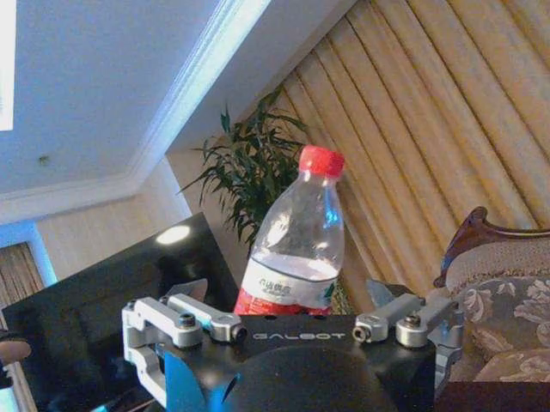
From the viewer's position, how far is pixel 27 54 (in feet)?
5.294

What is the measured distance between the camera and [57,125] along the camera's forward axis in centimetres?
220.2

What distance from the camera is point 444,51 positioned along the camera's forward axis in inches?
74.58

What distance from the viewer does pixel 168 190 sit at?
114.40 inches

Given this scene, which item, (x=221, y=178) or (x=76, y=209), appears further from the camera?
(x=76, y=209)

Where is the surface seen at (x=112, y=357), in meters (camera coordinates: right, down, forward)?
(-1.045, 0.982, 2.188)

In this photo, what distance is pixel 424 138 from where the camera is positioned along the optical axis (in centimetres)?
209.1

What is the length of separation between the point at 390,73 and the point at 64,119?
2136 millimetres

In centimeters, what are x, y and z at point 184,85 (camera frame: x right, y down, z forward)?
(-61.1, -86.8, 235.5)

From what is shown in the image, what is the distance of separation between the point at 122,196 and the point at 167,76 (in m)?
1.507

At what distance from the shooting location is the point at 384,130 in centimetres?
225.4

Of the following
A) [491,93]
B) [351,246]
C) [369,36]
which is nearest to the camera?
[491,93]

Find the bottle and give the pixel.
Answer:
(296, 241)

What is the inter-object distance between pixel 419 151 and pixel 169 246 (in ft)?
6.000

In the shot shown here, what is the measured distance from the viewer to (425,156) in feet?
6.922

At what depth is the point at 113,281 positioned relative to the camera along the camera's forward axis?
91.91 inches

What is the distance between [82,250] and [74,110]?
1.457m

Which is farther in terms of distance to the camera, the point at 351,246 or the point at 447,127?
the point at 351,246
